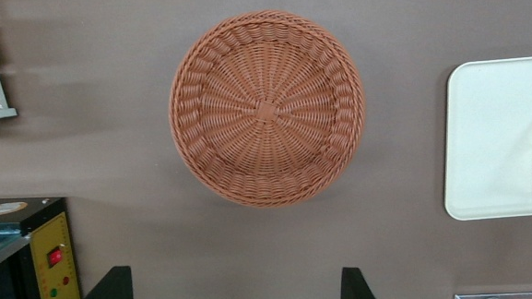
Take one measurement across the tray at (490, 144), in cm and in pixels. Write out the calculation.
Actual span ≈ 26.6 cm
Opposite edges: (501, 59), (501, 217)
Apparent span = 217 − 59 = 158 px
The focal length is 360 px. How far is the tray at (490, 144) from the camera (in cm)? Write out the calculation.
Distance = focal length × actual span / apparent span = 360 × 26.6 / 158 = 60.6 cm
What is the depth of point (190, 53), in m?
0.517
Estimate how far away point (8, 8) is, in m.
0.565
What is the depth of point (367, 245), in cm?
64.0
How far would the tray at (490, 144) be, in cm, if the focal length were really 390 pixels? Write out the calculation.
Distance = focal length × actual span / apparent span = 390 × 26.6 / 158 = 65.7 cm
